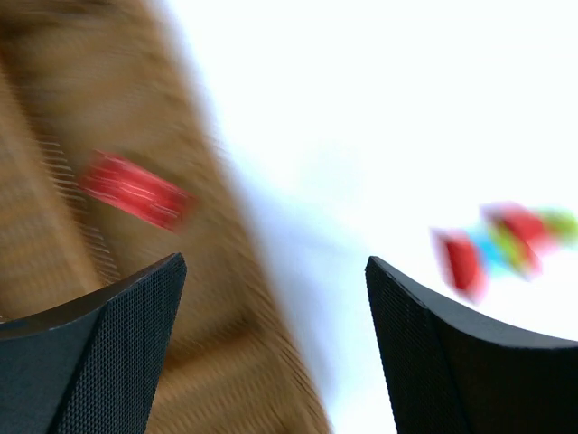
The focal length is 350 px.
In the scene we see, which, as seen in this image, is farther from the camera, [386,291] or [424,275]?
[424,275]

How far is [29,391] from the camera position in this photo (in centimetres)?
6.2

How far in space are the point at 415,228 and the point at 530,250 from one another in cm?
10.6

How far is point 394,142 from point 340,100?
0.06 m

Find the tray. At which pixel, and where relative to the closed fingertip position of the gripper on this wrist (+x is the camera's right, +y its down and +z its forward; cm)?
(54,136), offset (-16.3, -7.8, 10.4)

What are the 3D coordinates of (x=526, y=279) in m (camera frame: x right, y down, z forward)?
(0.248, 0.063, 0.364)

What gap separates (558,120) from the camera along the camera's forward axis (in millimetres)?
351

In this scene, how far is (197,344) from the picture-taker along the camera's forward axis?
0.29 m

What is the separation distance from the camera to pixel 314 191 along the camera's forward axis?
30.7 centimetres

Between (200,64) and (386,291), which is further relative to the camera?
(200,64)

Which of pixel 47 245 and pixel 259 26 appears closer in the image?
pixel 47 245

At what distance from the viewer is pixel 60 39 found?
0.816 ft

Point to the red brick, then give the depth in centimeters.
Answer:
[135,190], 25.5 centimeters

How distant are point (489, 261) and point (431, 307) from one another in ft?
0.88

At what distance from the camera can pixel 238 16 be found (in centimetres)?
27.9

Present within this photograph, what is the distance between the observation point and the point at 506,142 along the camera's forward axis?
13.43 inches

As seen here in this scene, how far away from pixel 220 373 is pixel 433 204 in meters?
0.24

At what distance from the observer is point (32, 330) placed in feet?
0.23

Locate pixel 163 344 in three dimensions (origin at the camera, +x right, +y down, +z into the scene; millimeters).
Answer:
(-45, 45, 128)
